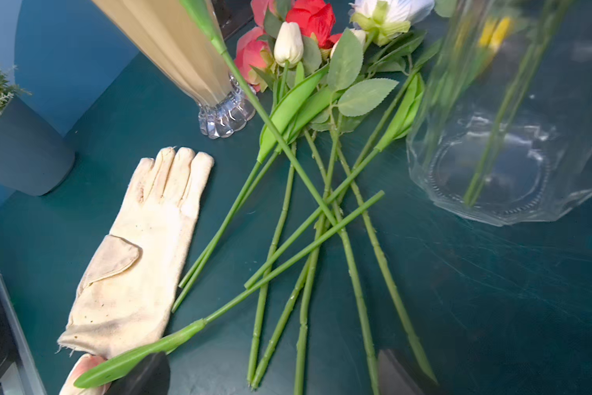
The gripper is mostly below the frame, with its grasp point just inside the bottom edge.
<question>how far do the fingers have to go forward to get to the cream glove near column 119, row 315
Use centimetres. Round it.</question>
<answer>14 centimetres</answer>
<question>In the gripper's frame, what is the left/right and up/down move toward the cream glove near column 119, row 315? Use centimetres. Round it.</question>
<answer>16 centimetres to the left and 12 centimetres down</answer>
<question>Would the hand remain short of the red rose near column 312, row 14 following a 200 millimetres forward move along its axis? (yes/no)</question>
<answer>yes</answer>
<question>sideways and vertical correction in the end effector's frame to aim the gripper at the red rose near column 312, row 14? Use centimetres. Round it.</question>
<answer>5 centimetres to the right and 15 centimetres up</answer>
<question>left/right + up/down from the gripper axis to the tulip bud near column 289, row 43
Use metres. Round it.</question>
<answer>0.02 metres to the right and 0.12 metres up</answer>
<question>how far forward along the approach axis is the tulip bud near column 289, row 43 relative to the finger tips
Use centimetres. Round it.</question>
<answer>29 centimetres</answer>
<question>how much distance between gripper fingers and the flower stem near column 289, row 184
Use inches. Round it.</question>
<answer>8 inches</answer>
